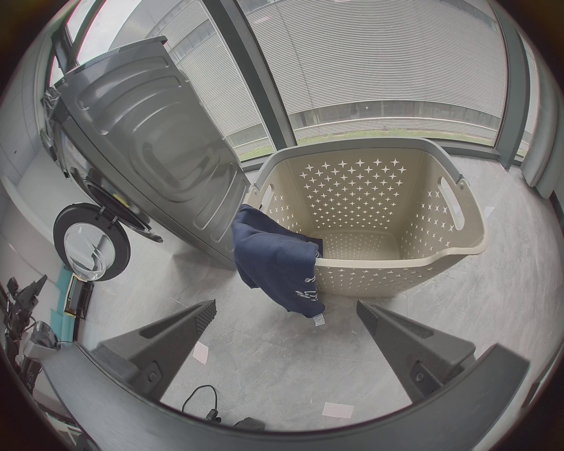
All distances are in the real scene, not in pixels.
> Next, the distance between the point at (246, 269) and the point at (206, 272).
572 mm
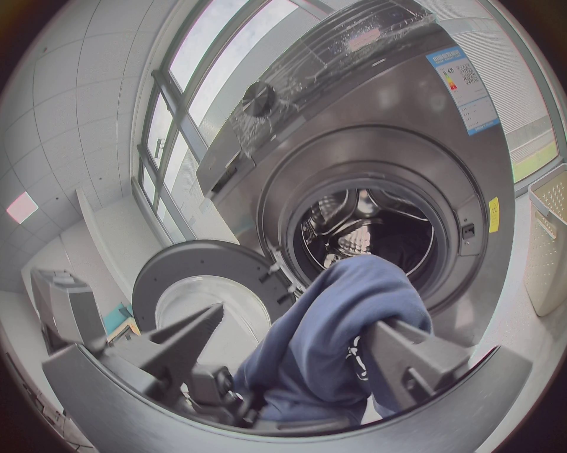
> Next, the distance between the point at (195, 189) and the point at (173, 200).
943 mm
